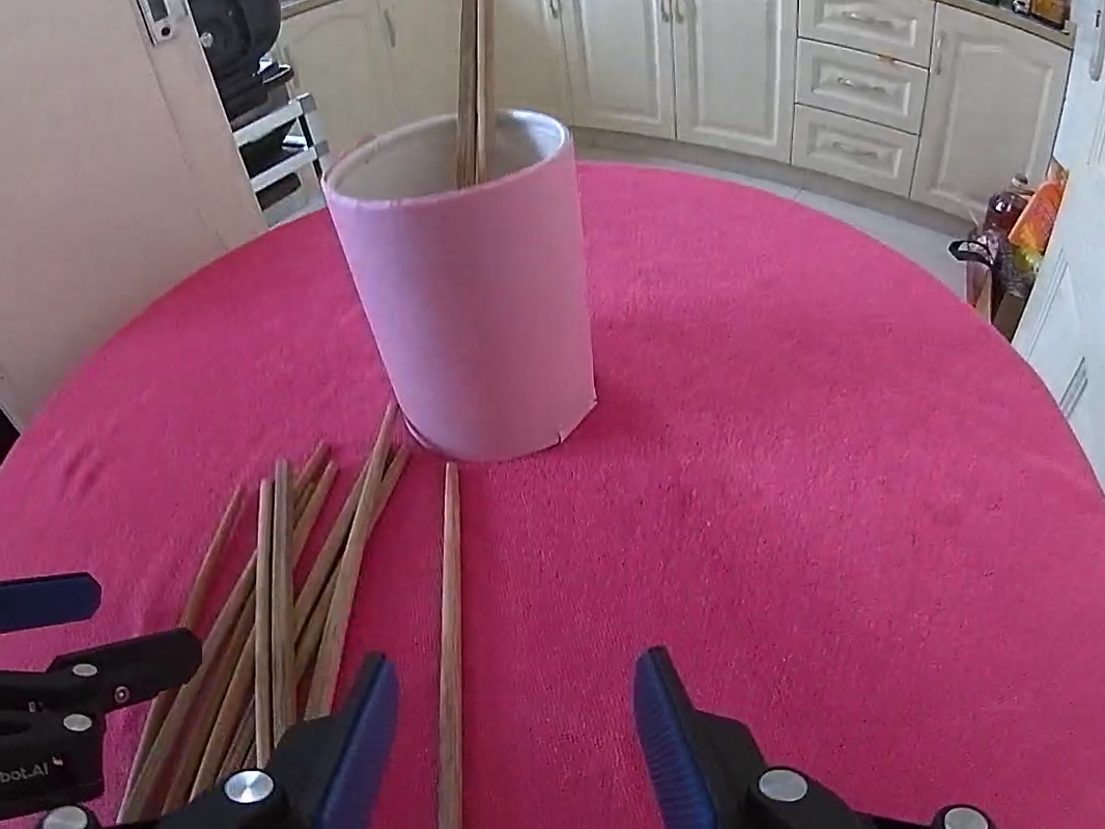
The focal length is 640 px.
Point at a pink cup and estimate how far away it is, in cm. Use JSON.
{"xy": [469, 282], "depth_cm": 17.2}
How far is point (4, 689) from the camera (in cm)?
12.4
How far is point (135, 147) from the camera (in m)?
0.387
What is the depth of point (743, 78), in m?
1.514
